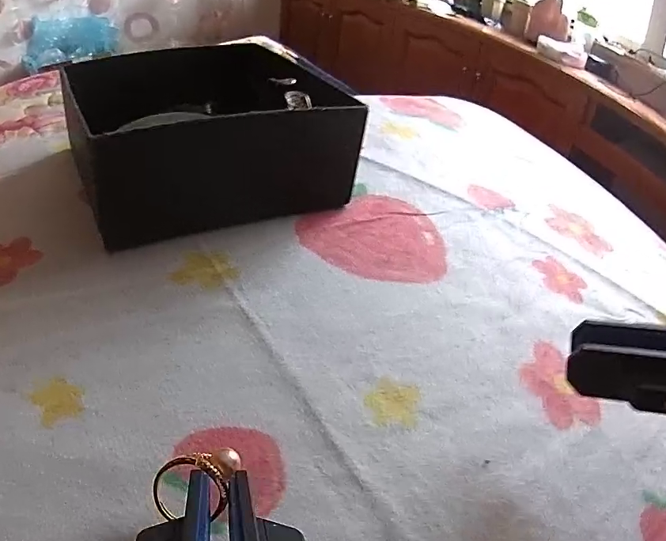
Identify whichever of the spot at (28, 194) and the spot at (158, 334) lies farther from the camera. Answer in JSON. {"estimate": "spot at (28, 194)"}
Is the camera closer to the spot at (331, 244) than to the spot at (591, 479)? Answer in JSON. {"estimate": false}
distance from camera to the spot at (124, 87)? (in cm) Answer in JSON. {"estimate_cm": 26}
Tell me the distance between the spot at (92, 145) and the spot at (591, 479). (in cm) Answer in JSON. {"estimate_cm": 23}
